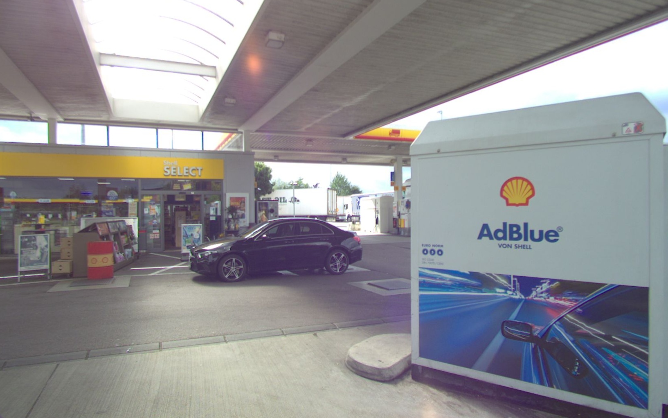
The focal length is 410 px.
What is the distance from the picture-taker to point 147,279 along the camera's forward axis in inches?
389

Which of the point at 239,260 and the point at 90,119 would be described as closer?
the point at 239,260

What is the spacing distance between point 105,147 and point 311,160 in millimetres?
15045

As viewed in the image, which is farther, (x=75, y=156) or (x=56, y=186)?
(x=56, y=186)

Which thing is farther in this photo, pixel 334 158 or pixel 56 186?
pixel 334 158

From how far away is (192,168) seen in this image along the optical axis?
1605 centimetres

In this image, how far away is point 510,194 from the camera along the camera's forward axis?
330 centimetres

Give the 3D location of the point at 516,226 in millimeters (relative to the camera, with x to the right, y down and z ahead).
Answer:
(1413, 134, 3275)

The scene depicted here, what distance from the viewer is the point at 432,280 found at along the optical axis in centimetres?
959

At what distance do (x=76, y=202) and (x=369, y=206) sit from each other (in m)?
18.0

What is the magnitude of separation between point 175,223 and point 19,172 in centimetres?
605

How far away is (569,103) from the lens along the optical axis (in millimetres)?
3112

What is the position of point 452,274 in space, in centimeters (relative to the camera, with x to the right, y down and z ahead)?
(289, 158, 1029)

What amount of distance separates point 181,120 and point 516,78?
1445 cm

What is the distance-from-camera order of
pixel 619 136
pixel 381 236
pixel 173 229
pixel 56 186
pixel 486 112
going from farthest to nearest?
pixel 381 236 → pixel 56 186 → pixel 173 229 → pixel 486 112 → pixel 619 136

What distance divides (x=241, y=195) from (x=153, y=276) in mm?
6906

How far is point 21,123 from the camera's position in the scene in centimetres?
1404

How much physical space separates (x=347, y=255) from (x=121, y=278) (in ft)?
18.5

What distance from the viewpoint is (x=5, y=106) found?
1249 centimetres

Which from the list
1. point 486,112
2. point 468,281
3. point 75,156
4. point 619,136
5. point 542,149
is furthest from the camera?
point 75,156

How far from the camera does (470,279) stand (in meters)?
9.67

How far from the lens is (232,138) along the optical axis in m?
18.6

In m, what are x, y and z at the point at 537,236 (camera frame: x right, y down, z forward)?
(1.53, 0.20, 3.20)
